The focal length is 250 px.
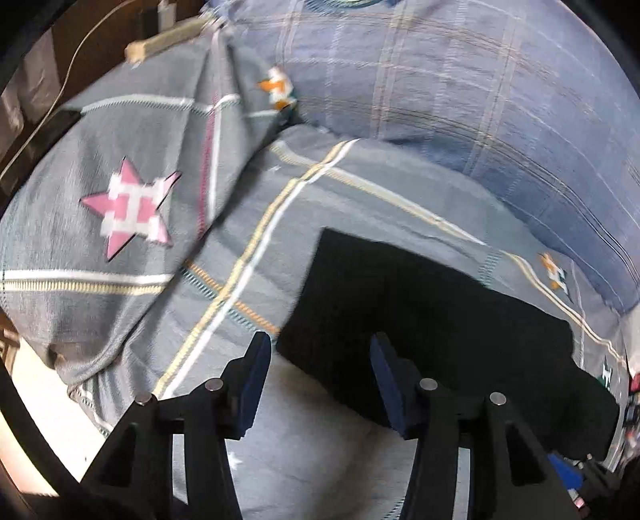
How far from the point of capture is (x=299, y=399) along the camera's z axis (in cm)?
16.6

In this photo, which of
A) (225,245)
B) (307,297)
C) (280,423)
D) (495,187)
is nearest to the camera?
(280,423)

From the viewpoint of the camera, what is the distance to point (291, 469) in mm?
142

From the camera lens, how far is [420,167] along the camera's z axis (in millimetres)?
300

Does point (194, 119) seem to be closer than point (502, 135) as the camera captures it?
Yes

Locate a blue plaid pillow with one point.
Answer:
(460,80)

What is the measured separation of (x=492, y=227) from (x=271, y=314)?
0.980 feet

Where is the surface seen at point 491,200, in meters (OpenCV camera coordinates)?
(0.269, -0.115, 0.299)

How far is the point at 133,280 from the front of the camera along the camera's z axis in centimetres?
17.1

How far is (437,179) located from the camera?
11.61 inches

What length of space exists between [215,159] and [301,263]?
0.146m

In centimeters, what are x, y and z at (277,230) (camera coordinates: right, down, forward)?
(-4.0, -4.3, 23.4)

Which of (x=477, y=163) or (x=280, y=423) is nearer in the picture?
(x=280, y=423)

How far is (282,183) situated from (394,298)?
0.587 ft

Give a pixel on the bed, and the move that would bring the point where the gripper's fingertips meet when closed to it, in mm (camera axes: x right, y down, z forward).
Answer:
(247,248), offset (-66, -59, 92)

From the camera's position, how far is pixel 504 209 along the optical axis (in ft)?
0.985

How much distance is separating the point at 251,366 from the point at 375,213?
8.31 inches

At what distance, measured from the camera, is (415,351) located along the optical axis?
170mm

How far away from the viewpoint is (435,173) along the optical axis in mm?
299
